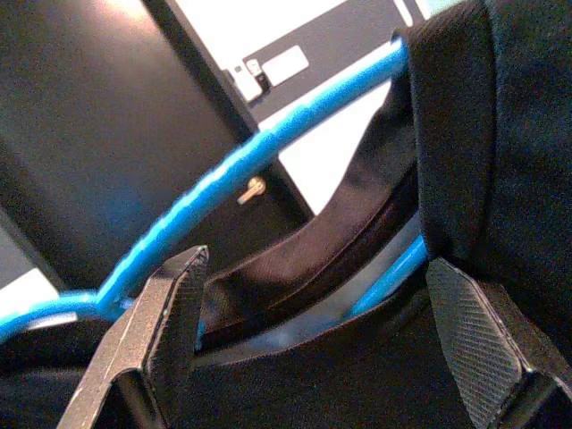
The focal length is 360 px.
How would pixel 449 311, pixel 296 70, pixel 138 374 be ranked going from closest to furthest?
pixel 138 374, pixel 449 311, pixel 296 70

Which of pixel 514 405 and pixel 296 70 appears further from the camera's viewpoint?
pixel 296 70

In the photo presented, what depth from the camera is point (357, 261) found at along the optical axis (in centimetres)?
10.7

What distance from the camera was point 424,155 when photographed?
84 millimetres

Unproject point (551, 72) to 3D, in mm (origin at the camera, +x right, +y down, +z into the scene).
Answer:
(54, -27, 73)

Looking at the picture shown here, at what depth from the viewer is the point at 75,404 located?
0.203 feet

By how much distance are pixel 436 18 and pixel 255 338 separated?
96mm

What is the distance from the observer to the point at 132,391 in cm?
6.5

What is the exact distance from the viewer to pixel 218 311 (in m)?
0.113

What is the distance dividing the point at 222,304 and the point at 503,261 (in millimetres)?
81

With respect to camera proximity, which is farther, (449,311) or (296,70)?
(296,70)

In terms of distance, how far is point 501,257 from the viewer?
93mm

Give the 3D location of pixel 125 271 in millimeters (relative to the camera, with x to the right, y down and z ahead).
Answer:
(-40, 16, 91)

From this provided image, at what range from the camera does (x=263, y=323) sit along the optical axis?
0.110 metres

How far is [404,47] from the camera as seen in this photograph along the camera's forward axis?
0.077 meters

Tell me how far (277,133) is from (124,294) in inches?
2.26

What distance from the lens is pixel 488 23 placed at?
7.5cm

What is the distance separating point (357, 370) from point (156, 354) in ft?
0.234

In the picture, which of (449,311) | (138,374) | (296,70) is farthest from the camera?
(296,70)

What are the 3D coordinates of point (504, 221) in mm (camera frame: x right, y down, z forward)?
(55, 4, 89)

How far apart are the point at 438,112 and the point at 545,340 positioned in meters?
0.050
